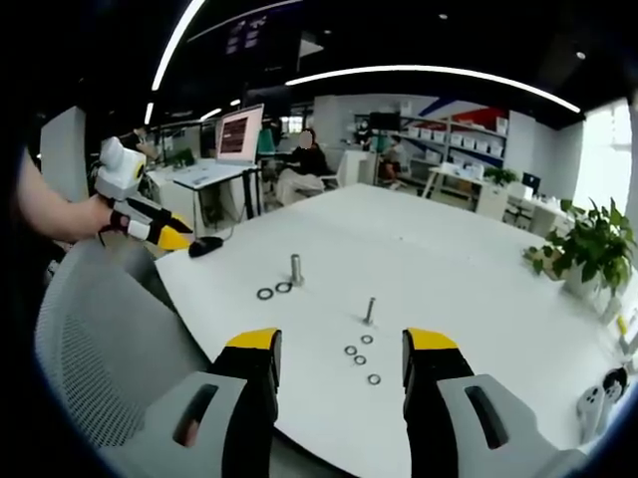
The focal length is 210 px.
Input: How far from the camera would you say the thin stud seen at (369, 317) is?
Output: Depth: 0.34m.
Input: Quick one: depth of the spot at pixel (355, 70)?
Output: 3.47m, roughly.
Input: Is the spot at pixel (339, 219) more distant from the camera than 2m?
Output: No
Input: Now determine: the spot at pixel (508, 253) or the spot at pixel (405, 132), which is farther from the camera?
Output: Looks like the spot at pixel (405, 132).
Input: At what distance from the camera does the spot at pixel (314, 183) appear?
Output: Somewhere near 2.49m.
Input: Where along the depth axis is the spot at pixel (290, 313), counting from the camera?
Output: Maybe 0.36m.
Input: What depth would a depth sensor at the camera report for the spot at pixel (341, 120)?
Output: I'd say 5.70m.
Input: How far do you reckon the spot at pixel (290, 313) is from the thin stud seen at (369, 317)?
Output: Estimated: 0.14m.
